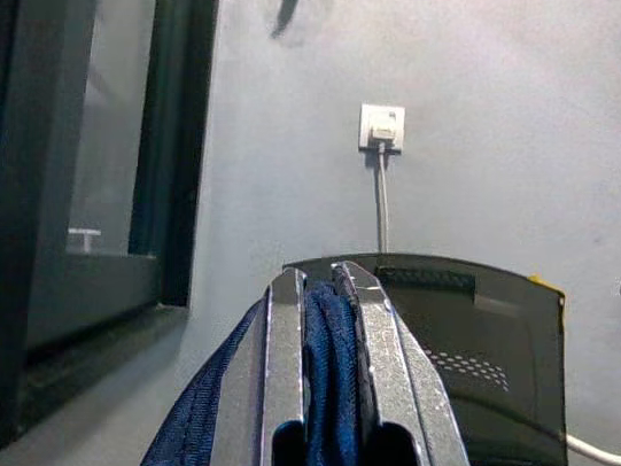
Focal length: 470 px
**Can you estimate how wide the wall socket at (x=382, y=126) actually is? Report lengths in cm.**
8.7 cm

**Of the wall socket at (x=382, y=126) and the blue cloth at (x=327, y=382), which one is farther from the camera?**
The wall socket

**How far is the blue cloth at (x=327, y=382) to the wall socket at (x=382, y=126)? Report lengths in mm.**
880 mm

